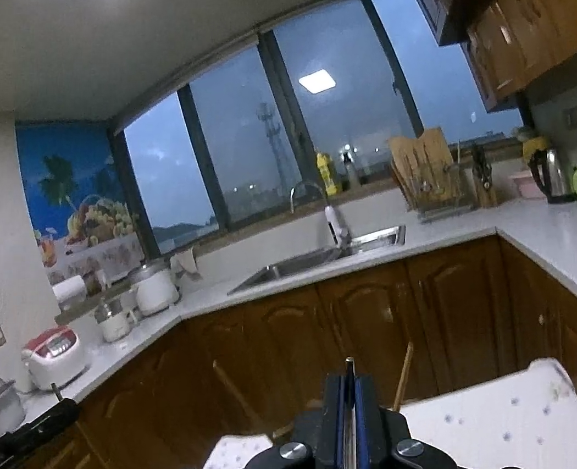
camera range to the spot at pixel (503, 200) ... 126.3 cm
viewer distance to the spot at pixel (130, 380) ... 107.7 cm
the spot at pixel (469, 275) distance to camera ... 99.2 cm
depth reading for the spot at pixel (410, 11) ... 145.1 cm
